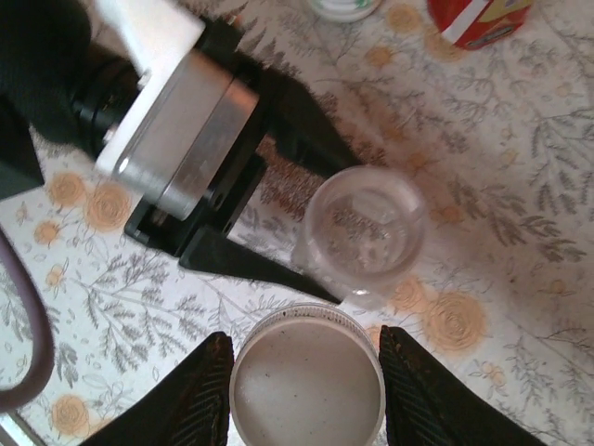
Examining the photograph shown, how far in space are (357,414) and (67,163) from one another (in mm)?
313

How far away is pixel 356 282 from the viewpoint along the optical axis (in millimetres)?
128

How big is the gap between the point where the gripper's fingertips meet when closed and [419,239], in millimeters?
59

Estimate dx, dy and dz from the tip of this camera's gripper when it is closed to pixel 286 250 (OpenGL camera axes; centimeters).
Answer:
(-1.1, 1.4, -17.7)

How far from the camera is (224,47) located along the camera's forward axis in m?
0.107

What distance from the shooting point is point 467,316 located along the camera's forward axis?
0.838 ft

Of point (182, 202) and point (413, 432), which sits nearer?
point (413, 432)

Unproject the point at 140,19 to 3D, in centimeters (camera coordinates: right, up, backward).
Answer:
(-4.5, 5.9, -10.2)

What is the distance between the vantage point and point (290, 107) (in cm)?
16.6

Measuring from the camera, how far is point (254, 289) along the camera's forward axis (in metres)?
0.271

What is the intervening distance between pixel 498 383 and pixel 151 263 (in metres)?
0.267

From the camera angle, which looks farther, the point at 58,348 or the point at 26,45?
the point at 58,348

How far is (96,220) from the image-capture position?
0.951 feet

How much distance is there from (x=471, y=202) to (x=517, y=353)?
110 mm

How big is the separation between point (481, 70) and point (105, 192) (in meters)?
0.317

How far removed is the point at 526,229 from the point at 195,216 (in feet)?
0.772

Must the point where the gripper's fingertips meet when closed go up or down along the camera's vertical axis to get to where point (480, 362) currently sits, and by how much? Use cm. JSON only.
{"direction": "down", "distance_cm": 6.3}

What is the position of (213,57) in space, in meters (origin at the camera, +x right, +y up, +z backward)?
(-0.025, 0.050, -0.106)

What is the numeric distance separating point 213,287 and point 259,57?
191 millimetres

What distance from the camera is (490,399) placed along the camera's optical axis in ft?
0.807

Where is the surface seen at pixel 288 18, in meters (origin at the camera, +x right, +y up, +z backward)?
(-0.009, 0.176, -0.303)

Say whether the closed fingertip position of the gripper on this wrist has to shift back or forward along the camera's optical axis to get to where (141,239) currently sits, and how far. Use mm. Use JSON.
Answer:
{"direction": "forward", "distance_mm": 59}

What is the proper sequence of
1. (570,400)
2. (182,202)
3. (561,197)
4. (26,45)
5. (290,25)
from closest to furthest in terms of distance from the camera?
(182,202) → (26,45) → (570,400) → (561,197) → (290,25)

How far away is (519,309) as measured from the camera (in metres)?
0.253

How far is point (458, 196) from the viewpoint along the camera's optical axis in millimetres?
269

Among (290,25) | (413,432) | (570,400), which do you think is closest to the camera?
(413,432)
